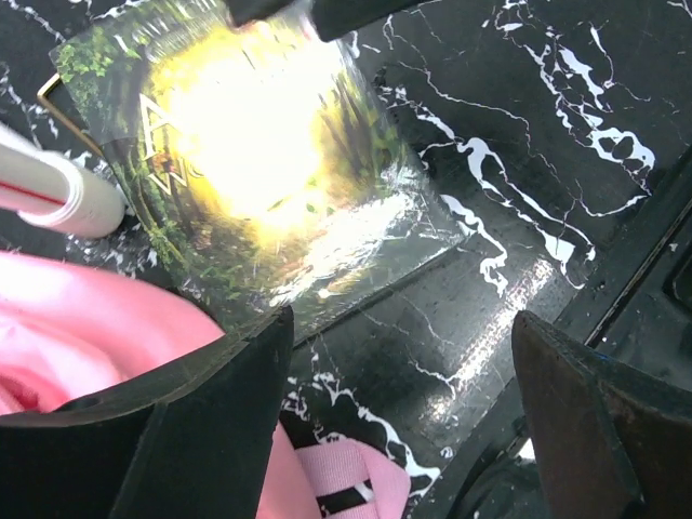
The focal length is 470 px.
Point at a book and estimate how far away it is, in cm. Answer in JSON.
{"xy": [274, 181], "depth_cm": 26.0}
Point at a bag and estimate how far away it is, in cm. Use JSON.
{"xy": [57, 319], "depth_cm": 21.5}
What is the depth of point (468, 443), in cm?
26.7
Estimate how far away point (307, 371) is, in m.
0.265
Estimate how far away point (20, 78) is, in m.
0.275
